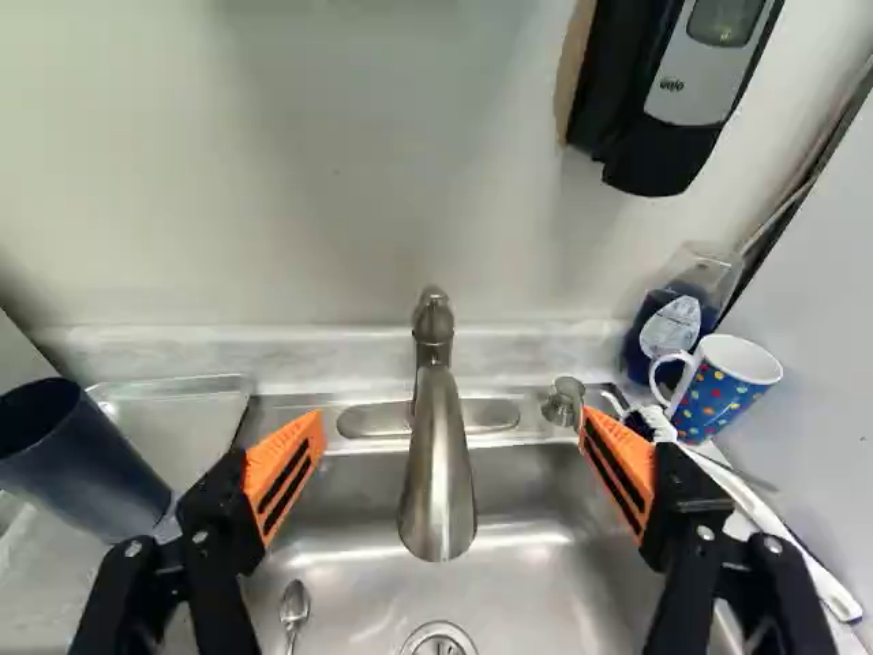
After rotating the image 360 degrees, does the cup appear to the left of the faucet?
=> no
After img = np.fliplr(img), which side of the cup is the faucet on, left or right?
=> right
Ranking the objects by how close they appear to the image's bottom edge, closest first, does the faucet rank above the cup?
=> yes
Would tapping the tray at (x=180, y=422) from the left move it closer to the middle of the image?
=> yes
